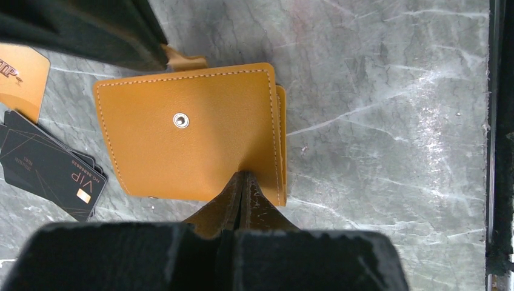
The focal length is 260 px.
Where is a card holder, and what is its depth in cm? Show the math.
Location: (188, 133)
Endpoints: (103, 136), (285, 134)
Apparent size = sqrt((285 - 103)^2 + (136 - 134)^2) = 182 px
True size: about 10.6 cm
Distance = focal length * true size / apparent size = 260 * 10.6 / 182 = 15.1 cm
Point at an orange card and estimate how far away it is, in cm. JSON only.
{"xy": [21, 70], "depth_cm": 17.8}
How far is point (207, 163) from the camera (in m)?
0.15
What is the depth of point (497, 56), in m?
0.12
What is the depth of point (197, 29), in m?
0.14
